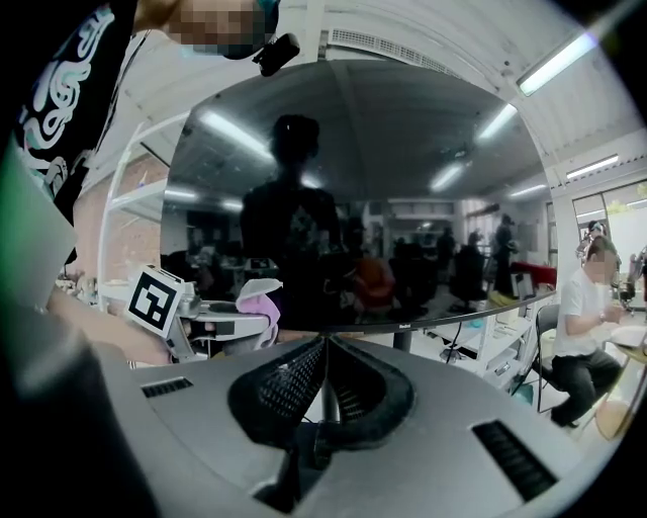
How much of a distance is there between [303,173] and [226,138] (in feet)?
0.813

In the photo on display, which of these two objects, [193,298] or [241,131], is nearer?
[193,298]

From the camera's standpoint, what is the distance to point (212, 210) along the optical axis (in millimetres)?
297

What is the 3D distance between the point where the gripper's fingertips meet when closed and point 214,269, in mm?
328

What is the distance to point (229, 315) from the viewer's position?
0.608 ft

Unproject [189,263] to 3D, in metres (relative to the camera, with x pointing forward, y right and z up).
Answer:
(0.312, -0.353, -0.004)

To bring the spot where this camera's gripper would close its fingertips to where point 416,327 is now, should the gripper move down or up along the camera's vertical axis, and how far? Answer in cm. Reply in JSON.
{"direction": "down", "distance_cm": 7.3}

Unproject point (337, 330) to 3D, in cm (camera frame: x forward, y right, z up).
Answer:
(29.3, 2.0, -13.8)

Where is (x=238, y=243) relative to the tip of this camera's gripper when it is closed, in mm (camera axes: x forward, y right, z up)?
(196, -187, 94)

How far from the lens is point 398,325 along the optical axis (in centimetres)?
26.7

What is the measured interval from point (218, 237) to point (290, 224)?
0.176 m

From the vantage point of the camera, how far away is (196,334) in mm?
151

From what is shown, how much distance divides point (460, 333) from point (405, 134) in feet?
4.346

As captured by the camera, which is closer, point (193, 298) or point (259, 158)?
point (193, 298)

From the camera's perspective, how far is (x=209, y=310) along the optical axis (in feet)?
0.618

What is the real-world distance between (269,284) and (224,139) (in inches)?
15.52

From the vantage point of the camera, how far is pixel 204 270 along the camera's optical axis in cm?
31.1

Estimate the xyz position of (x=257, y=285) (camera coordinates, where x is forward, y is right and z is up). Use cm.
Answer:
(21.5, -10.5, -3.6)

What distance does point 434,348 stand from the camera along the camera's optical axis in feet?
2.647

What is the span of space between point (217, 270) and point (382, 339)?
117.1cm

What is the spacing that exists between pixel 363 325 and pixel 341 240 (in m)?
0.172

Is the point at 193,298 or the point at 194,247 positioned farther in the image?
the point at 194,247

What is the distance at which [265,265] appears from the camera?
0.993 ft

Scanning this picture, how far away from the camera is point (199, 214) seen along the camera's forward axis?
0.300 meters
